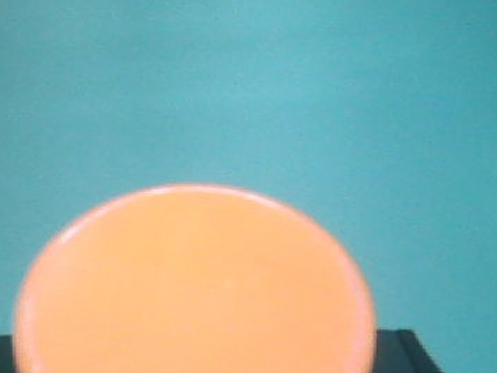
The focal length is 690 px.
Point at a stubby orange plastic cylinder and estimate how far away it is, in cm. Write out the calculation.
Position in the image: (196, 335)
Edges: (17, 365), (371, 365)
Size in the image = 371 − 17 = 354 px
Actual size ≈ 4.9 cm
Distance = focal length × actual size ÷ size in the image = 690 × 4.9 ÷ 354 = 9.6 cm
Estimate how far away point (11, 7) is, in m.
2.14
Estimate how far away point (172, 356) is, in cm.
9.8
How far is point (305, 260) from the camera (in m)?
0.11
